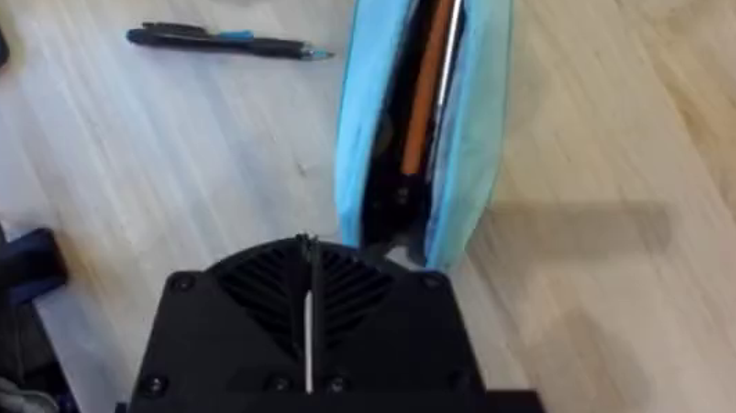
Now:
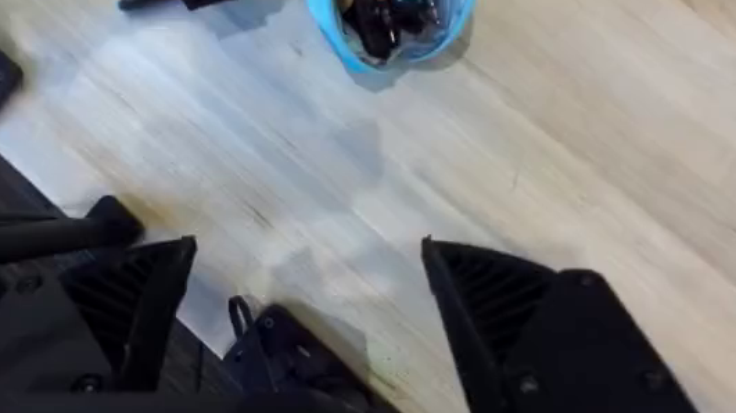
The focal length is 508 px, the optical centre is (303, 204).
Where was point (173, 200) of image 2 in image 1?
[108, 264]
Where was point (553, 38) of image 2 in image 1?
[601, 297]
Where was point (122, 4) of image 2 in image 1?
[131, 35]
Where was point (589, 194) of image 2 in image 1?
out of view
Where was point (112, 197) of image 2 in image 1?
[50, 232]
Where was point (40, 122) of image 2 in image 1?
[8, 117]
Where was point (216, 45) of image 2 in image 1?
[214, 119]
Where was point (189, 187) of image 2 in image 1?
[128, 259]
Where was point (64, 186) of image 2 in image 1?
[8, 196]
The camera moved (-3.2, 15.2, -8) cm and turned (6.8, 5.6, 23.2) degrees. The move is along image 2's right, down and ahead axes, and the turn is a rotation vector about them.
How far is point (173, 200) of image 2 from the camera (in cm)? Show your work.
Same point in image 1: (108, 264)
Lens distortion: small
With the camera's turn undone = (108, 264) rotated by (-6.8, -5.6, -23.2) degrees = (98, 417)
Parallax in y = 417 - 200 = 217 px
Pixels from centre = 417 - 204 = 213 px
Depth = (focal length * move down - pixels from centre * move ahead) / parallax = (508 * 15.2 - 213 * (-8)) / 217 = (7721.6 - (-1704)) / 217 = 9425.6 / 217 = 43.4 cm
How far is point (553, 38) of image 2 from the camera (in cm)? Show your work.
Same point in image 1: (601, 297)
Lens distortion: small
With the camera's turn undone = (601, 297) rotated by (-6.8, -5.6, -23.2) degrees = (566, 240)
Parallax in y = 240 - 38 = 202 px
Pixels from centre = 240 - 204 = 36 px
Depth = (focal length * move down - pixels from centre * move ahead) / parallax = (508 * 15.2 - 36 * (-8)) / 202 = (7721.6 - (-288)) / 202 = 8009.6 / 202 = 39.7 cm
